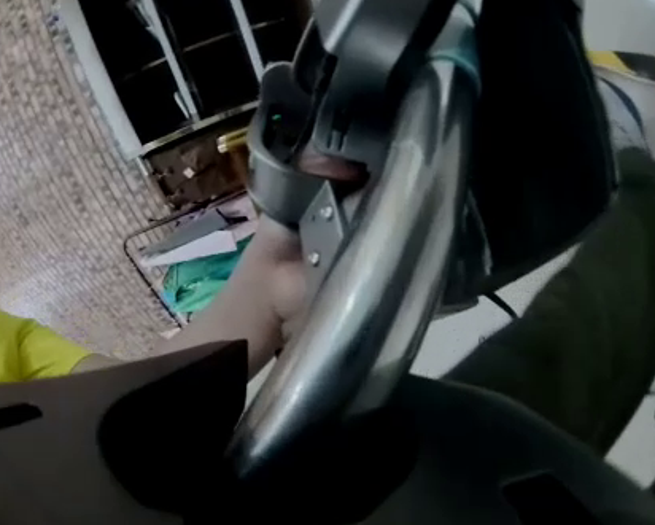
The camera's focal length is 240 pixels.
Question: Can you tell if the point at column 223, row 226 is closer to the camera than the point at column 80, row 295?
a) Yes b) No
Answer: a)

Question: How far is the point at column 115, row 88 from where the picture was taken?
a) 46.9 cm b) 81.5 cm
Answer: a)

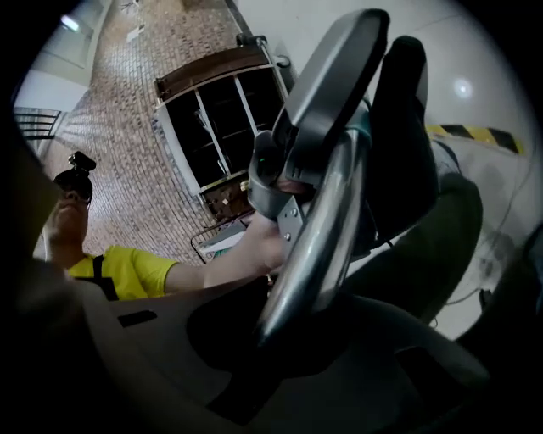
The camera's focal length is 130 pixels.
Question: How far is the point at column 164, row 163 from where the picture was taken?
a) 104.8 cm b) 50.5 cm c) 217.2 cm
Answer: a)

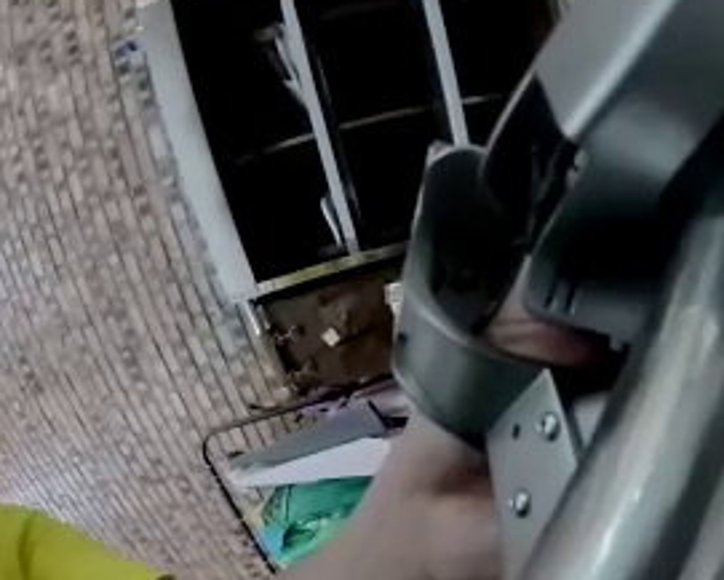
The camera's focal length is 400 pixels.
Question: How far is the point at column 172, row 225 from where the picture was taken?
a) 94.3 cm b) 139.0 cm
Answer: b)

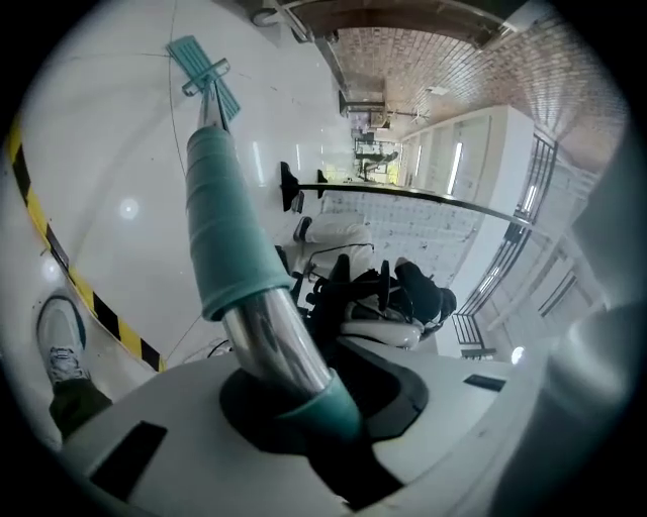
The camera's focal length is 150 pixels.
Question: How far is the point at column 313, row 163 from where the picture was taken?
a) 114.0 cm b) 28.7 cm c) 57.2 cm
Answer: a)

